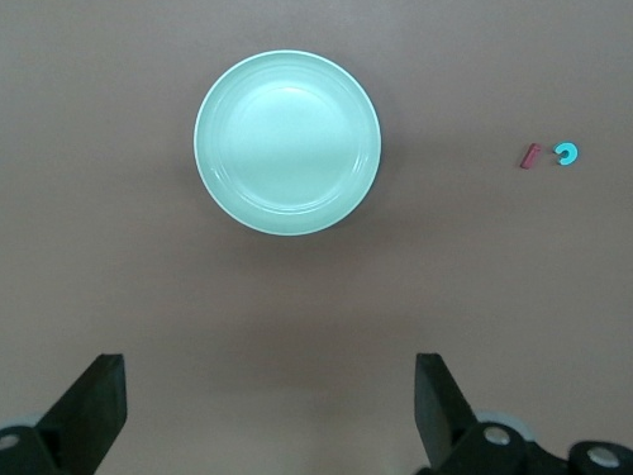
Input: What is the projected distance from the fingertips to the plate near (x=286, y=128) along the approach direction?
Output: About 38.0 cm
Input: What is the up/down distance the TCP must travel in the tool frame to align with the plate?
Output: 8.4 cm up
